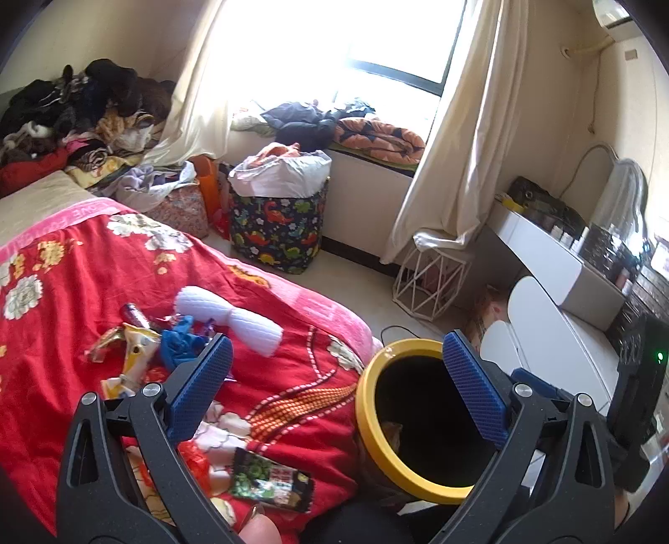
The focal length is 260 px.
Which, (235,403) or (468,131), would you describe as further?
(468,131)

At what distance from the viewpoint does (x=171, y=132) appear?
127.2cm

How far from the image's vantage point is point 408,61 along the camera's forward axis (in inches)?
62.43

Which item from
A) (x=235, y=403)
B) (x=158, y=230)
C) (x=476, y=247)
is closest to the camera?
(x=235, y=403)

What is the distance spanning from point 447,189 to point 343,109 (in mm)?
849

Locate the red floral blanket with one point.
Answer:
[84,293]

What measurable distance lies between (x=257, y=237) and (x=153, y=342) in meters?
1.098

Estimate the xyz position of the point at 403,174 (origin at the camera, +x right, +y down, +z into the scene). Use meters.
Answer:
(0.397, -0.528, 1.377)

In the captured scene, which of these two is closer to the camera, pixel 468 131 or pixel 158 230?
pixel 158 230

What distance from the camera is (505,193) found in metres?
1.163

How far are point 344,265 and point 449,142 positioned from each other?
37.79 inches

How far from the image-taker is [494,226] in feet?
3.636

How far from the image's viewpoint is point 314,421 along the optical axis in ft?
0.837

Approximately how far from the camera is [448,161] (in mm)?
1147

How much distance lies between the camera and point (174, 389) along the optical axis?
0.219 feet

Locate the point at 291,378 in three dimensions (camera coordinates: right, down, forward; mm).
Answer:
(-53, 140, 299)

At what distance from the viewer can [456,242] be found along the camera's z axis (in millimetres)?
1138

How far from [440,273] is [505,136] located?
0.803 metres
